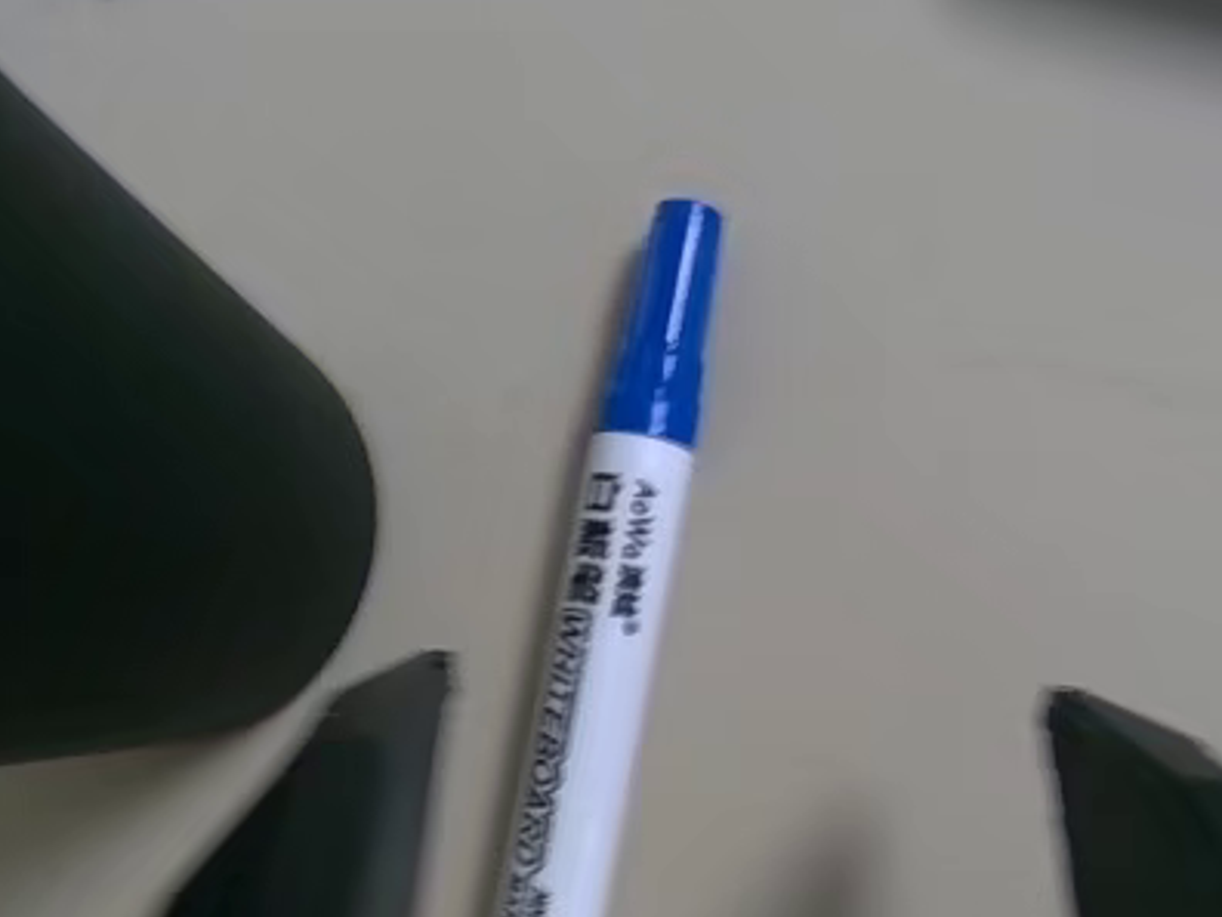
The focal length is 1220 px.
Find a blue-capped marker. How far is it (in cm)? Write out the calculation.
Location: (597, 680)
Edge pixels: (537, 692), (643, 713)
Size in pixels = sqrt((643 - 537)^2 + (713 - 692)^2) = 108 px
True size: about 1.4 cm
Distance from the camera = focal length * true size / size in pixels = 1220 * 1.4 / 108 = 15.8 cm
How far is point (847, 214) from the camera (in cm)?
16.7
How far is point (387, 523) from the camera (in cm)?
17.3
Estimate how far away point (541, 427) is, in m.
0.171
